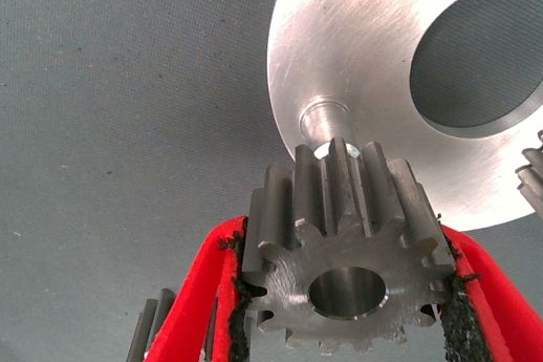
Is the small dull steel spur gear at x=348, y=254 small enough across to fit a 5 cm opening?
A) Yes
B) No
A
